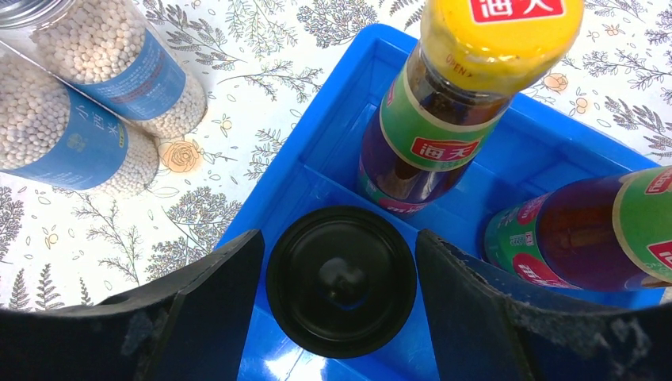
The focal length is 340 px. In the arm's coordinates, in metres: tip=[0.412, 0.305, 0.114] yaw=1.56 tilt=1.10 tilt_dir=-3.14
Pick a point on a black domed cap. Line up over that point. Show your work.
Black domed cap: at (341, 265)
Spot straight below the gripper: (337, 236)
Gap right in the image ≈ 0.003 m
Gap up in the image ≈ -0.013 m
Image right, in the arm's axes = (cos(yaw), sin(yaw)) = (cos(1.56), sin(1.56)) = (0.011, 1.000)
Image up, in the arm's axes = (-sin(yaw), cos(yaw)) = (-1.000, 0.011)
Move = gap right · image right + gap up · image up = 0.003 · (0.011, 1.000) + (-0.013) · (-1.000, 0.011) = (0.013, 0.003) m
Goal = tip + move = (0.412, 0.305) + (0.013, 0.003) = (0.425, 0.308) m
Distance to move = √(0.013² + 0.003²) = 0.013 m
Lined up to begin with (within 0.02 m)? 0.013 < 0.02, so yes
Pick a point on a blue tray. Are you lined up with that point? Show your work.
Blue tray: at (556, 152)
Spot straight below the gripper: (337, 236)
Gap right in the image ≈ 0.124 m
Gap up in the image ≈ 0.051 m
Image right, in the arm's axes = (cos(yaw), sin(yaw)) = (cos(1.56), sin(1.56)) = (0.011, 1.000)
Image up, in the arm's axes = (-sin(yaw), cos(yaw)) = (-1.000, 0.011)
Move = gap right · image right + gap up · image up = 0.124 · (0.011, 1.000) + 0.051 · (-1.000, 0.011) = (-0.050, 0.125) m
Goal = tip + move = (0.412, 0.305) + (-0.050, 0.125) = (0.362, 0.430) m
Distance to move = √((-0.050)² + 0.125²) = 0.135 m
Lined up (within 0.02 m)? 0.135 ≥ 0.02, so no
